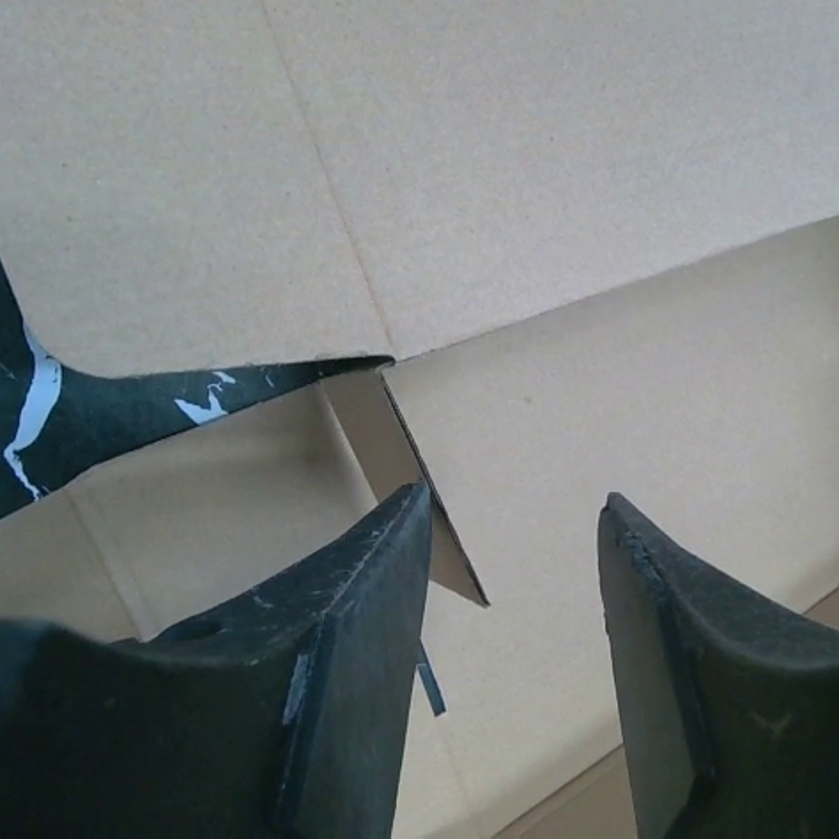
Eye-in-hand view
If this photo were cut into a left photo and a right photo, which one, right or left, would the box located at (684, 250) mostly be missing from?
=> Left.
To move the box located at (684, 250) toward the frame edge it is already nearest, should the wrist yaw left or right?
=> Left.
